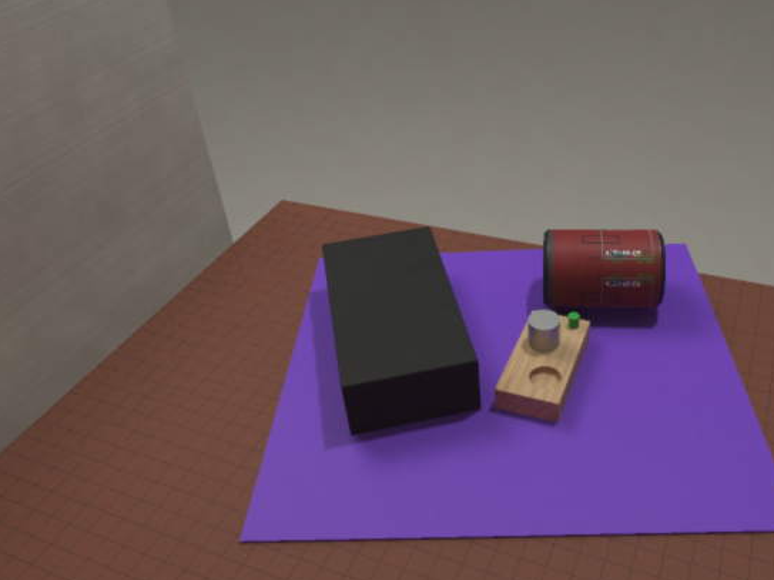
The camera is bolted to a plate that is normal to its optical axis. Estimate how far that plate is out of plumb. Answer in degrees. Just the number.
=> 37
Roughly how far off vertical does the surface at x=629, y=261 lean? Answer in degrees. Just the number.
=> 46
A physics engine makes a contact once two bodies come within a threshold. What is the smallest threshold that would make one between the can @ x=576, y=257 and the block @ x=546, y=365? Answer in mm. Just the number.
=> 14
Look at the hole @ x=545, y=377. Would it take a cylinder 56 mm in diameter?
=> No.
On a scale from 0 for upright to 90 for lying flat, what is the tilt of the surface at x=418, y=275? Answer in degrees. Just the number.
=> 90
